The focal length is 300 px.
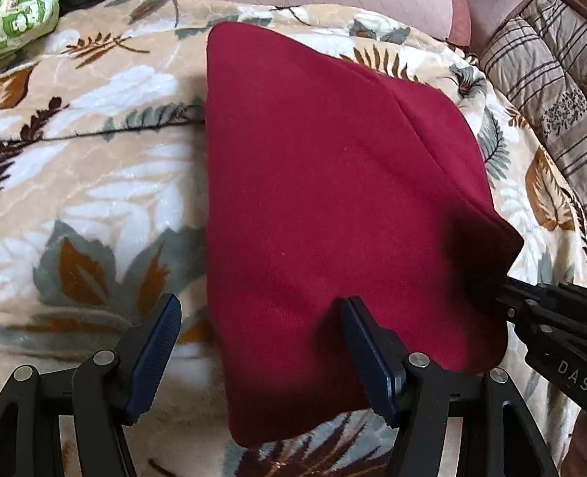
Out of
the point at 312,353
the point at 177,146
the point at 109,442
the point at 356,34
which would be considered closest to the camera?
the point at 109,442

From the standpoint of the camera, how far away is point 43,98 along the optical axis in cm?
19.9

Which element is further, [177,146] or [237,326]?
[177,146]

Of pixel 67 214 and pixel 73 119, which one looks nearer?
pixel 67 214

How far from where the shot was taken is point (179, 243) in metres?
0.17

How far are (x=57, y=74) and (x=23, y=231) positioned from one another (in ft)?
0.65

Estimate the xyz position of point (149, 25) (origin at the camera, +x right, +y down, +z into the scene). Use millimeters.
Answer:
(-195, -303, 303)

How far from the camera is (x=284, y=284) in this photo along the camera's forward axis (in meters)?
0.12

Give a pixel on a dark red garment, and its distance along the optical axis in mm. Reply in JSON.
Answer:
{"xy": [336, 204], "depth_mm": 140}

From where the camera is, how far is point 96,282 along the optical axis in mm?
140

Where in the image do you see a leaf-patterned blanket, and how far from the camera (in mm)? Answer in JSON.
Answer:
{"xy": [23, 204], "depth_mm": 146}

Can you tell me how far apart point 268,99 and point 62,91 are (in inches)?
9.36

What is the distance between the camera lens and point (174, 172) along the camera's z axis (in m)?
0.19

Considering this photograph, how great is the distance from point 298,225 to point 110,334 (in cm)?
10.9

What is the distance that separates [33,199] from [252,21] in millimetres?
356

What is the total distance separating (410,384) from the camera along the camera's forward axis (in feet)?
0.24

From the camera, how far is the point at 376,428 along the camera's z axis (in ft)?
0.45

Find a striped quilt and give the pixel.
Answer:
[567,74]

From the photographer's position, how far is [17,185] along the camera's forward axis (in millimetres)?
150

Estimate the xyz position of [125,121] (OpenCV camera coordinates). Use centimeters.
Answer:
(-12.9, -9.2, 19.2)
